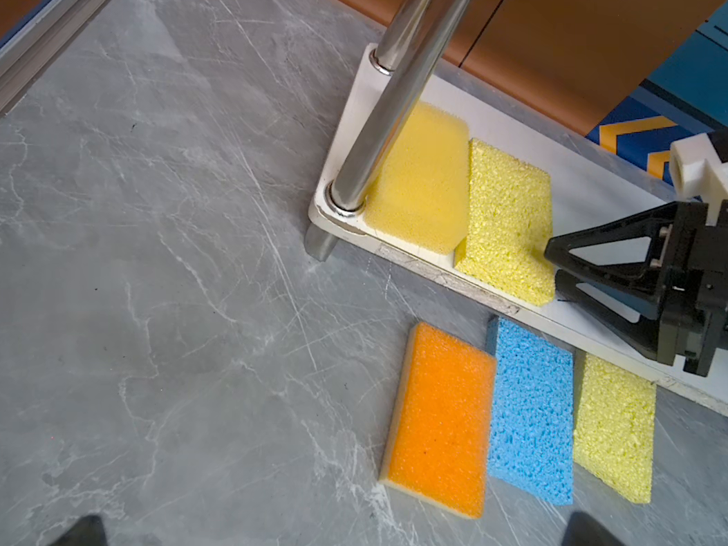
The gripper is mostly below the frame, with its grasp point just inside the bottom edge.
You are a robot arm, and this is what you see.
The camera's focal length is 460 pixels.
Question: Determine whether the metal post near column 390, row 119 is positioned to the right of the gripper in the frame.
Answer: Yes.

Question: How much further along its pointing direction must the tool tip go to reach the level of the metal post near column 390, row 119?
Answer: 20 centimetres.

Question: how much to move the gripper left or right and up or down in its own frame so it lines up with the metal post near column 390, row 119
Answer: Right 3 centimetres, up 4 centimetres.

